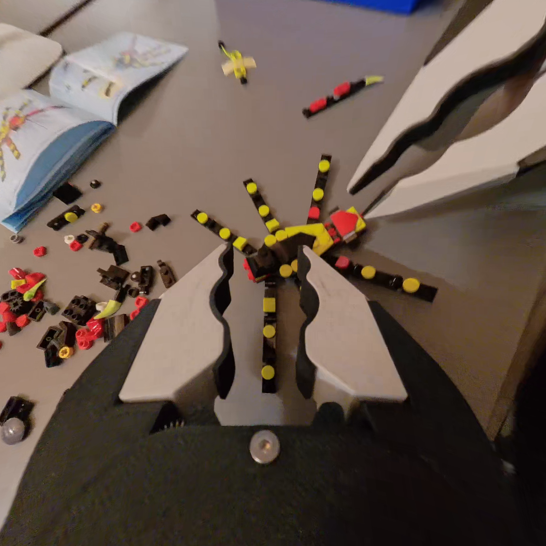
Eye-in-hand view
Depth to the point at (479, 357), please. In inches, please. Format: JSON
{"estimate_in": 5.9}

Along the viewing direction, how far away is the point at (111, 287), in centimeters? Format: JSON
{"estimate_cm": 18.7}

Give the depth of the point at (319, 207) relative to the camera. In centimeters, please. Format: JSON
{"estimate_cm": 19.0}

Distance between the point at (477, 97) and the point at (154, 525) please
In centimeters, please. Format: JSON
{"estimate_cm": 20.3}

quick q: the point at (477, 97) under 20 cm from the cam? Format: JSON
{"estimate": true}

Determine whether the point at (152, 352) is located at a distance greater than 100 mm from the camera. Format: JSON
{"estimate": false}

